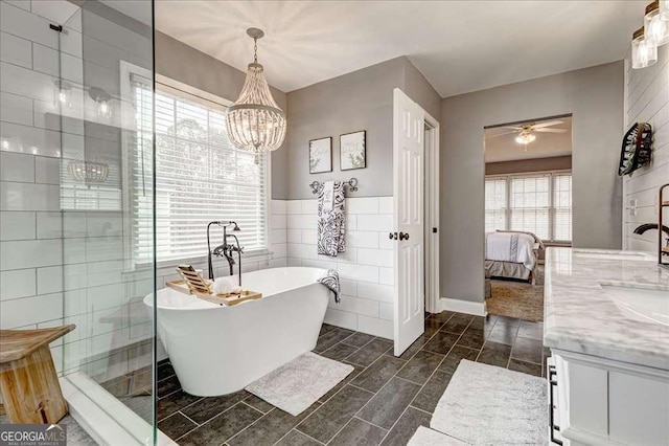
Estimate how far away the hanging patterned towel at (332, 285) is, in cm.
264.5
